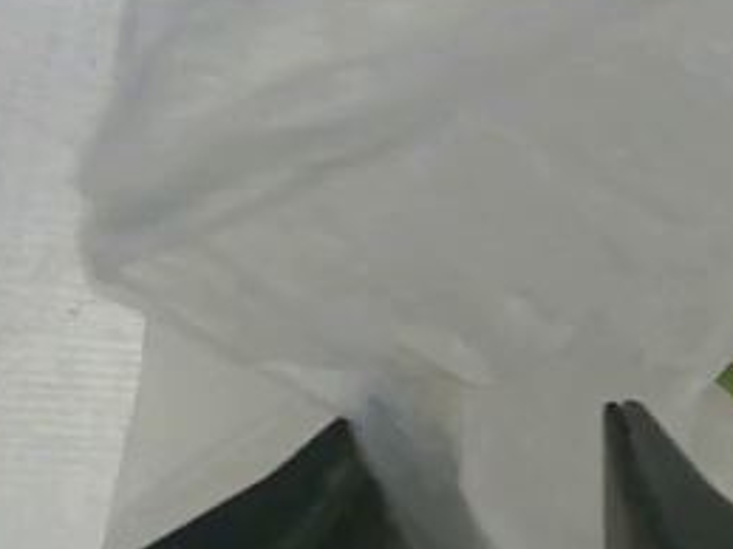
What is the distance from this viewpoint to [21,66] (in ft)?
1.03

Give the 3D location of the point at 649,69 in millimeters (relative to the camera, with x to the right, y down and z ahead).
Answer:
(77, -56, 297)

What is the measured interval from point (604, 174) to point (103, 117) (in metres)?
0.13

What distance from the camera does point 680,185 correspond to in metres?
0.29

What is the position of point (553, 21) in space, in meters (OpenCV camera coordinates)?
(0.051, -0.069, 0.302)

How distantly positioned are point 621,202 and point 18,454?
0.542 feet

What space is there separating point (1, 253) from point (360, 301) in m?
0.09

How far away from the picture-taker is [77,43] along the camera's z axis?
0.32m

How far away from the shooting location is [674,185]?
0.29 metres

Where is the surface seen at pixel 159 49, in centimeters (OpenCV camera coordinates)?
(-5.4, -6.0, 31.1)

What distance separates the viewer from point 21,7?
0.32m

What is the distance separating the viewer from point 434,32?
302 mm

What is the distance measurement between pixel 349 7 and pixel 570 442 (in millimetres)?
130

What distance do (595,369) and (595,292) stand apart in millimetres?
20

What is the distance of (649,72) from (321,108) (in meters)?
0.09

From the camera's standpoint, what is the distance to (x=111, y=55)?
0.32m

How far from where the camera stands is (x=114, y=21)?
1.042ft

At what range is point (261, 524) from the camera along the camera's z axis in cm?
9.9
